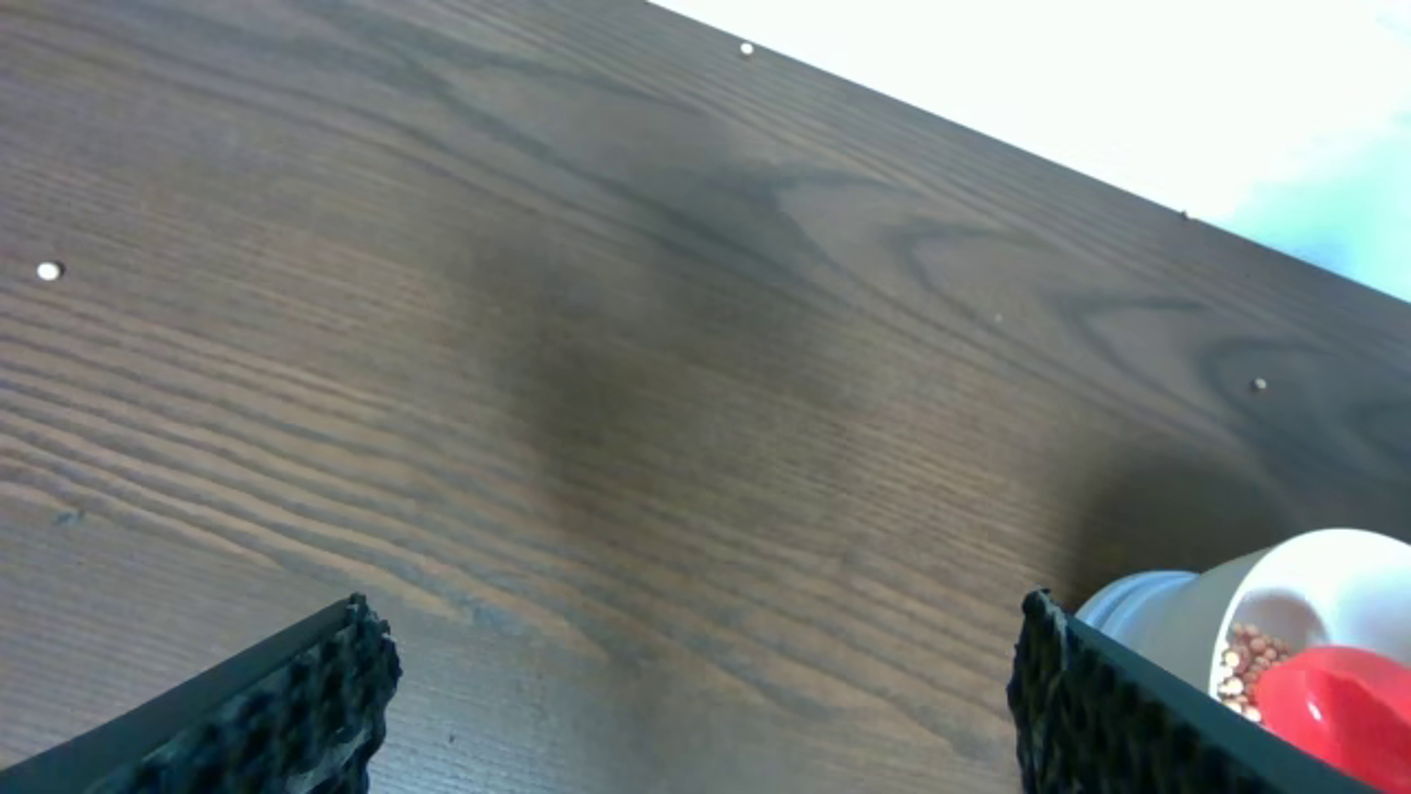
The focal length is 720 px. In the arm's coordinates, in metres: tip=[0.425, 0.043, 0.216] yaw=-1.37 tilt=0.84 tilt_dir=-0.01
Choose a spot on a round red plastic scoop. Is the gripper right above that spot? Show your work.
Round red plastic scoop: at (1334, 695)
Going straight down, the gripper lands at: (584, 664)
Offset right in the image ≈ 0.277 m
Offset up in the image ≈ -0.009 m
Image right, in the arm's axes = (cos(yaw), sin(yaw)) = (cos(-1.37), sin(-1.37)) = (0.199, -0.980)
Image up, in the arm's axes = (-sin(yaw), cos(yaw)) = (0.980, 0.199)
Move = offset right * image right + offset up * image up = 0.277 * (0.199, -0.980) + (-0.009) * (0.980, 0.199) = (0.046, -0.273) m
New position = tip + move = (0.425, 0.043) + (0.046, -0.273) = (0.471, -0.230) m
Distance to move = sqrt(0.046^2 + (-0.273)^2) = 0.277 m
Lined up (within 0.02 m)? 0.277 >= 0.02, so no
